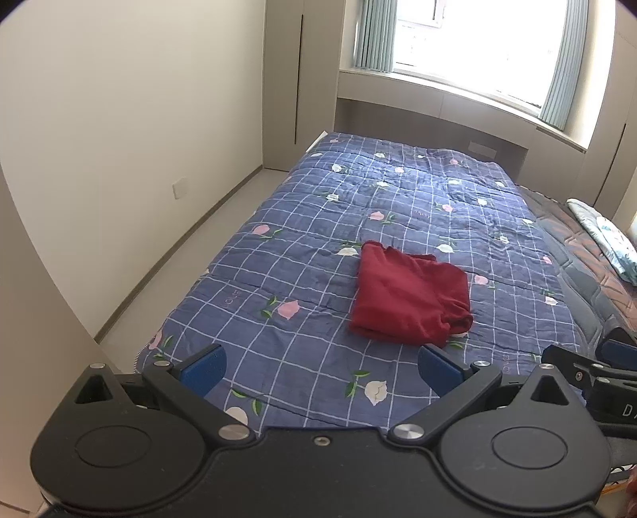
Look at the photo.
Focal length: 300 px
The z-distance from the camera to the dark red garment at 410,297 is 24 in.
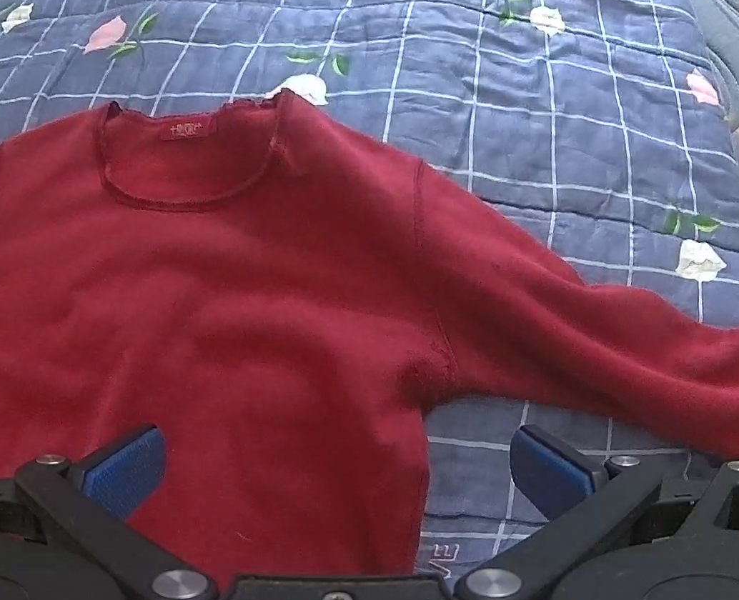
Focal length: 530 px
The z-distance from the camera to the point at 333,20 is 19 in.
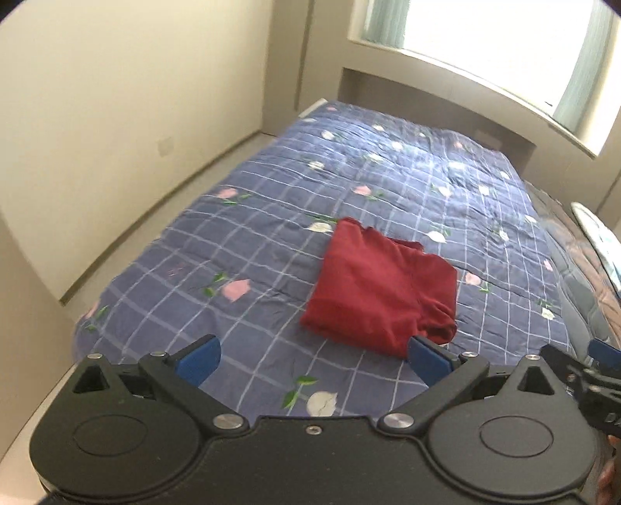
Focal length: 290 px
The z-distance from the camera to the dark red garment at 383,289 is 19 in.
